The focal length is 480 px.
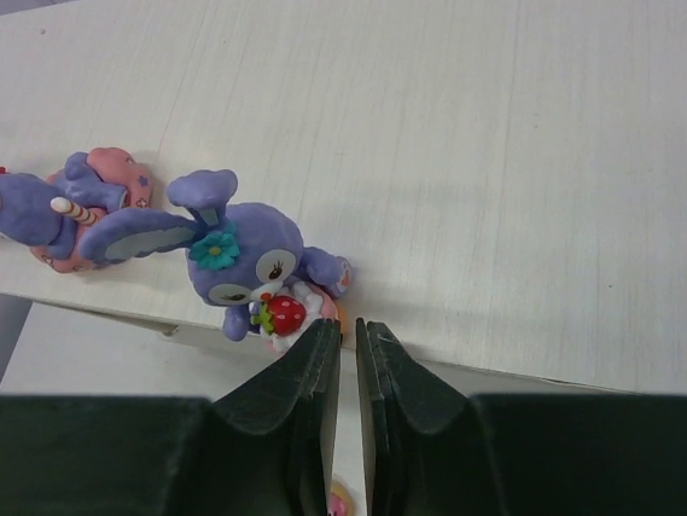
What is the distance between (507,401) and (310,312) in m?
0.128

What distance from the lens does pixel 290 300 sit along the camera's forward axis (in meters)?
0.157

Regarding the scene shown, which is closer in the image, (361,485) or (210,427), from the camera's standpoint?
(210,427)

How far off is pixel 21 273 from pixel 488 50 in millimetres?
251

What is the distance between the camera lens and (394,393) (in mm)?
83

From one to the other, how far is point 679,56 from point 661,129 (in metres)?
0.029

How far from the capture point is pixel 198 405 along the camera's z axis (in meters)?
0.036

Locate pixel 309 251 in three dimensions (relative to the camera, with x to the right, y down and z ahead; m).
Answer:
(-0.011, -0.002, 0.163)

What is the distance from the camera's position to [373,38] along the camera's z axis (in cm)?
21.0

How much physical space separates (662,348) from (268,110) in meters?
0.179

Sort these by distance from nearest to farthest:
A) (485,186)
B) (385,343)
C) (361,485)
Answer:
(385,343) → (485,186) → (361,485)

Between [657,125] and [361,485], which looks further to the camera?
[361,485]

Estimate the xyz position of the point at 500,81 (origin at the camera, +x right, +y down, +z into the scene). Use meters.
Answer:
(0.061, -0.068, 0.180)

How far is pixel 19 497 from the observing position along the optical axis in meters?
0.029

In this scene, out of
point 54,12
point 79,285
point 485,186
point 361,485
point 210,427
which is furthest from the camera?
point 361,485

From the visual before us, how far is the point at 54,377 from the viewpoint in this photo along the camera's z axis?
2.233ft

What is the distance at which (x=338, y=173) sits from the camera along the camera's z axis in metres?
0.194

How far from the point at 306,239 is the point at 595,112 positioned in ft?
0.379

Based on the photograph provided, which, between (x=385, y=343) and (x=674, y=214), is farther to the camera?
(x=674, y=214)

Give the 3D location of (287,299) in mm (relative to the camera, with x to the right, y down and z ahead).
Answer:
(-18, 13, 157)

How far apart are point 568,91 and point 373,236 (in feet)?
0.289

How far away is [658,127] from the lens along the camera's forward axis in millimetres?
153

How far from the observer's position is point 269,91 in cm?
22.3
